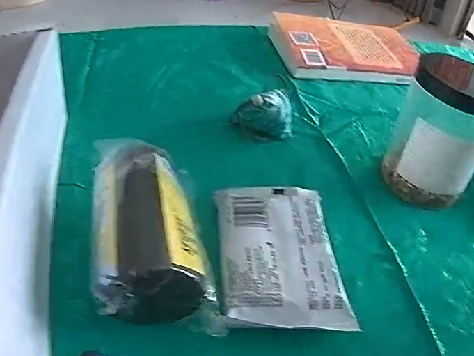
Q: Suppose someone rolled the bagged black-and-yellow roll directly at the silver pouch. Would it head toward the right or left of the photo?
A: Right.
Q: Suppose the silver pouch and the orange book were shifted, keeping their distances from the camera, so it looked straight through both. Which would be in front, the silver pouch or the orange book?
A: The silver pouch.
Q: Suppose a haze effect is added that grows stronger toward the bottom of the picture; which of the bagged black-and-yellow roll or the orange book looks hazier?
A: The bagged black-and-yellow roll.
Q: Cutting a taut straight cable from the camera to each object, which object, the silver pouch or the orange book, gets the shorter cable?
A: The silver pouch.
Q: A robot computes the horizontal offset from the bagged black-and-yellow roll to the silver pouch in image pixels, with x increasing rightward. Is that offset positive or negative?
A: Positive.
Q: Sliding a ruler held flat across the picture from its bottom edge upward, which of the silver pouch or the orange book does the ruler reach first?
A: The silver pouch.
